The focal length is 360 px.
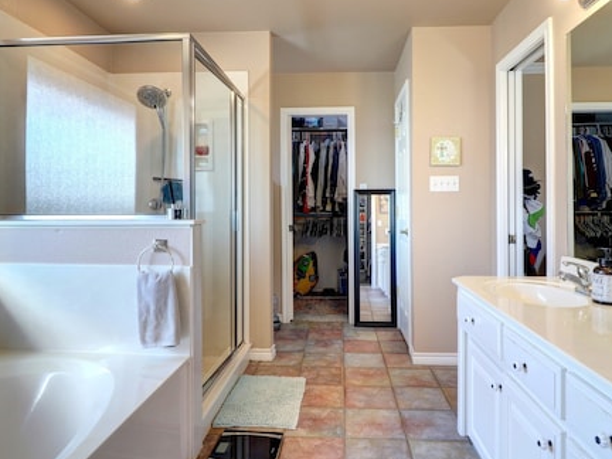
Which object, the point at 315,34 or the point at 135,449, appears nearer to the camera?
the point at 135,449

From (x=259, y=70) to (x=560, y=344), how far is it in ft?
8.14

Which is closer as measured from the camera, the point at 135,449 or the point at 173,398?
the point at 135,449

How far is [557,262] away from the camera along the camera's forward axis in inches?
70.6

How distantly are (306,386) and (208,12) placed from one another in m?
2.54

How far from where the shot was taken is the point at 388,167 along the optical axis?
362cm

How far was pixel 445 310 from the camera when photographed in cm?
270

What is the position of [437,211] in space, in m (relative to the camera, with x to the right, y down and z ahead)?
(0.96, -0.14, 2.63)

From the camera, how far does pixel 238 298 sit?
273cm

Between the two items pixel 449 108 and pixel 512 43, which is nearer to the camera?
pixel 512 43

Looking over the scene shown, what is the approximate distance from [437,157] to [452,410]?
161 centimetres

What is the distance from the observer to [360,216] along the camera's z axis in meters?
3.59

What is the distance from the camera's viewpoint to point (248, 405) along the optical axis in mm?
2189

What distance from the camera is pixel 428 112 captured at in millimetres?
2581

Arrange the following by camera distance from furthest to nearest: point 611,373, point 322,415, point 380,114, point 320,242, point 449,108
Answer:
1. point 320,242
2. point 380,114
3. point 449,108
4. point 322,415
5. point 611,373

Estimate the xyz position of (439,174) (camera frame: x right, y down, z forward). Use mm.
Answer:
(980, -406, 2608)

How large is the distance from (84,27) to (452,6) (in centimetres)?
246

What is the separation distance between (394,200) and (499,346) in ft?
7.24

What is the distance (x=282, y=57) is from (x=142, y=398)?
9.21 ft

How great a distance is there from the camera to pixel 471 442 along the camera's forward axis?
1839mm

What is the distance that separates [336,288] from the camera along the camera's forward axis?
466 centimetres

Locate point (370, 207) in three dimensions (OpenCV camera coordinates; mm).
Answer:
(642, -230, 3563)

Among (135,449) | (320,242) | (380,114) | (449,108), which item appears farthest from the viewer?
(320,242)
